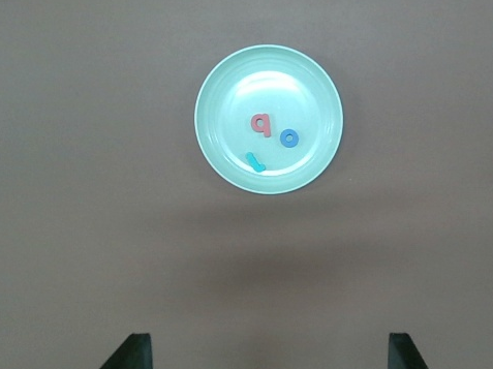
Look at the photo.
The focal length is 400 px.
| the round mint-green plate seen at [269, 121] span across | 7.8in |
